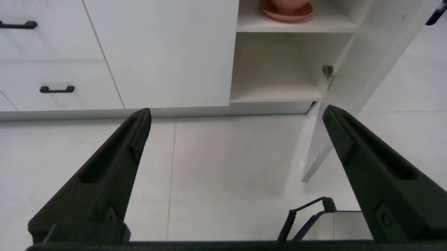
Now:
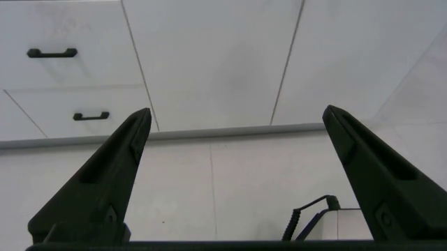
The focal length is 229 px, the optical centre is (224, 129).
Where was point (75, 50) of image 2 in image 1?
[35, 23]
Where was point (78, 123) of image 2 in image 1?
[45, 95]
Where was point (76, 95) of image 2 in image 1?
[41, 68]
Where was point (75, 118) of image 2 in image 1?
[41, 90]
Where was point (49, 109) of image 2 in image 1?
[17, 81]
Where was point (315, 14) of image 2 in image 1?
out of view
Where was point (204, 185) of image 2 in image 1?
[164, 160]
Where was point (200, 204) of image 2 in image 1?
[158, 176]
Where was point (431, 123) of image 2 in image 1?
[391, 114]
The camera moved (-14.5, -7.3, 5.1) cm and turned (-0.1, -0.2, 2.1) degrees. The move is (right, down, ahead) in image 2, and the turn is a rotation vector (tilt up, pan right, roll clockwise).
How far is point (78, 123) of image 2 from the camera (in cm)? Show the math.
In image 1: (45, 95)
Lens distortion: small
Without the rotation = (45, 95) rotated by (0.1, 0.2, -2.1) degrees = (45, 101)
Shift in x = 45 - 78 = -33 px
Pixels from centre = 45 - 224 = -179 px
Depth = (focal length · move right - pixels from centre · move ahead) / shift = (229 · (-14.5) - (-179) · 5.1) / (-33) = (-3320.5 - (-912.9)) / (-33) = -2407.6 / (-33) = 73.0 cm
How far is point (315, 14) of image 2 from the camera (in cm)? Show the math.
In image 1: out of view, so can't triangulate
Depth by eye ≈ 52.7 cm
